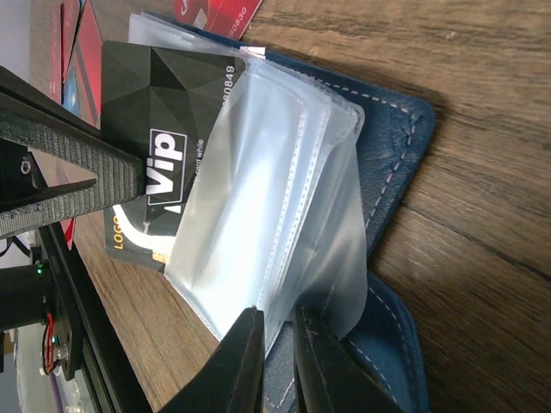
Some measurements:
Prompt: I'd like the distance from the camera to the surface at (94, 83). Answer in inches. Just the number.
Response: 9.7

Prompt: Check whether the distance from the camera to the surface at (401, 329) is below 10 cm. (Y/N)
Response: Y

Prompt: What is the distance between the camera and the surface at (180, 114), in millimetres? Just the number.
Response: 116

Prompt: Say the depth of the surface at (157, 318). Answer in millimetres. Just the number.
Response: 182

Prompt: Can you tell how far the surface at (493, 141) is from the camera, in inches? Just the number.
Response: 2.5

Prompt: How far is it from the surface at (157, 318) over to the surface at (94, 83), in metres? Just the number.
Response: 0.178

